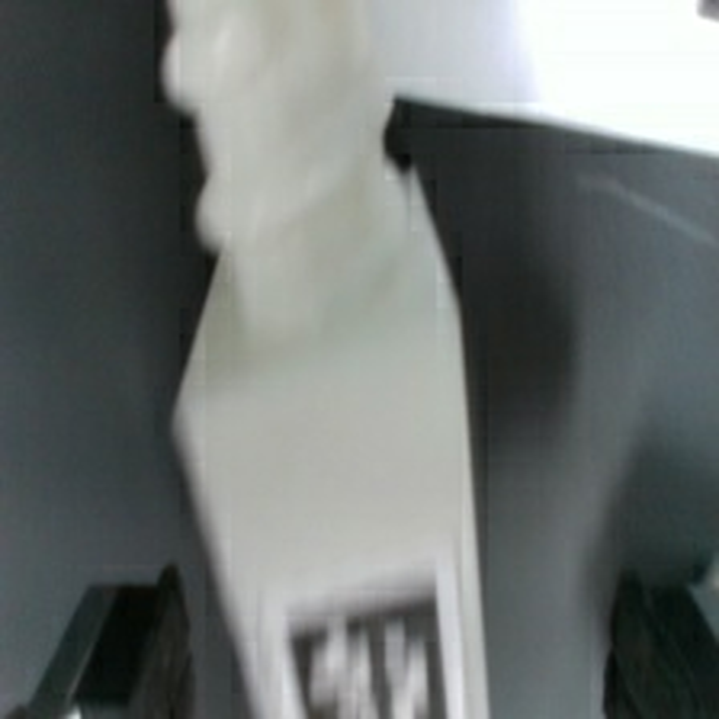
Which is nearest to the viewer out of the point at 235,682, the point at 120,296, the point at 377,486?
the point at 377,486

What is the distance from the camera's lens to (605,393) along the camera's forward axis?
9.4 cm

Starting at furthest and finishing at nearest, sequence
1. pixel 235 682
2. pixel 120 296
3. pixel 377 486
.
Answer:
pixel 235 682, pixel 120 296, pixel 377 486

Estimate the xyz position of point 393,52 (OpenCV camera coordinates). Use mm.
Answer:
(4, -25, 75)

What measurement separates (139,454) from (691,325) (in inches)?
3.93

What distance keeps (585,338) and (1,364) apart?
10.0cm

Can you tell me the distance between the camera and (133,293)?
0.272 feet

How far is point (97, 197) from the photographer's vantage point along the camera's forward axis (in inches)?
3.07

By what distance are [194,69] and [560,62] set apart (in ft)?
0.17

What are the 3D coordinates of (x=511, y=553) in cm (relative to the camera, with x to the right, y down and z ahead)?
(3.0, 2.3, 10.3)

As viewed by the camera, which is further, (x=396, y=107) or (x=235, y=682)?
(x=235, y=682)

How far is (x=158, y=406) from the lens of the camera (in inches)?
3.50

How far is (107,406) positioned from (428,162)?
5.9cm

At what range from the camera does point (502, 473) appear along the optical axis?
0.10 m

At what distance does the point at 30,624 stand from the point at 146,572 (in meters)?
0.03

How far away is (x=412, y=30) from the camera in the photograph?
7.4 centimetres

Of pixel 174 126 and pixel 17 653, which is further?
pixel 17 653

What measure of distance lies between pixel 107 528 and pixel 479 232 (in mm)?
74

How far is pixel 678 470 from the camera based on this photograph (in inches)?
3.94

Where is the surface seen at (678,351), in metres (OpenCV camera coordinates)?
(0.057, 0.000, 0.092)

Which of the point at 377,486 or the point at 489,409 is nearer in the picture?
the point at 377,486

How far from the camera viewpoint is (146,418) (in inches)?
3.52

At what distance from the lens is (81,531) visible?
0.10 m
